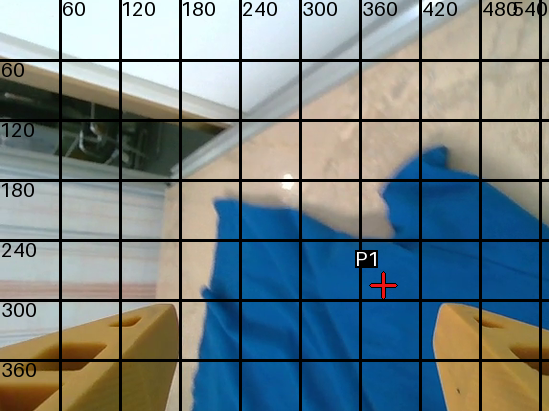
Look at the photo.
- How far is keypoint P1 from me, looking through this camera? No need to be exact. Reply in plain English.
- The distance between the lens and keypoint P1 is 32 cm.
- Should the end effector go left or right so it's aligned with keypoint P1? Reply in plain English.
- The lateral correction needed for keypoint P1 is to the right.
